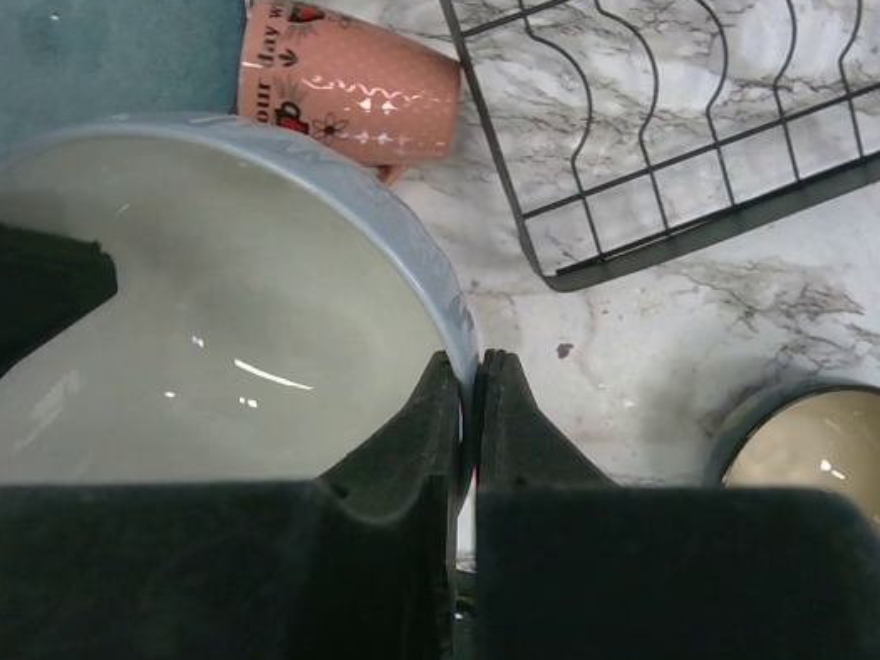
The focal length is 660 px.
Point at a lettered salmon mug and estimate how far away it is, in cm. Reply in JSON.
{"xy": [331, 76], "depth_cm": 26.6}
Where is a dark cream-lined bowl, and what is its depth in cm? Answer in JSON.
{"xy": [860, 443], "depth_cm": 33.6}
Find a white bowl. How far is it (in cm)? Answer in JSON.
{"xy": [282, 309], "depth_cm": 18.1}
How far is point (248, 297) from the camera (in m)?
0.18
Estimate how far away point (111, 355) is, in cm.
17.0
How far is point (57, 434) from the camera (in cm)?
16.1
